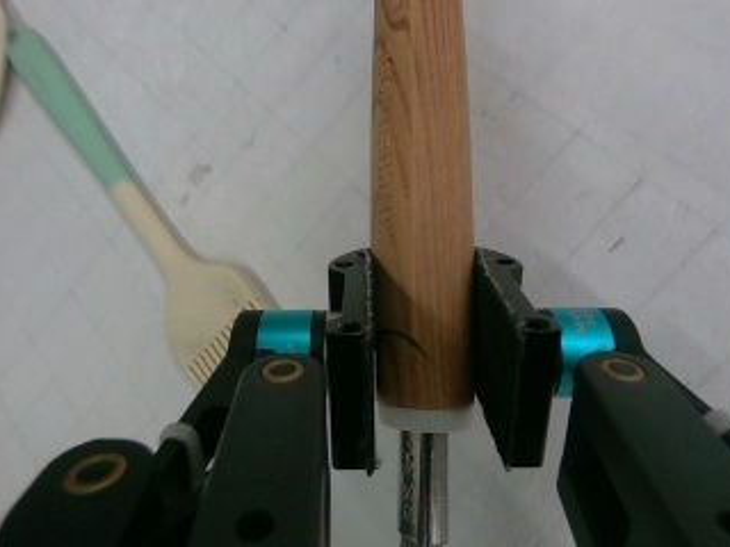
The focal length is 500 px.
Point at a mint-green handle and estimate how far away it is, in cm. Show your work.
Pixel: (35, 62)
Opposite edges: (53, 118), (82, 96)
Size in pixels = √((82 - 53)² + (118 - 96)²) = 36 px
Physical size ≈ 1.4 cm
Depth = focal length × physical size / size in pixels = 500 × 1.4 / 36 = 19.4 cm
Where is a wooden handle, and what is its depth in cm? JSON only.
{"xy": [420, 124], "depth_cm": 9.6}
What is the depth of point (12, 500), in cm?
17.0
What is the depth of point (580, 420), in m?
0.067
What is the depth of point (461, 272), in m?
0.092
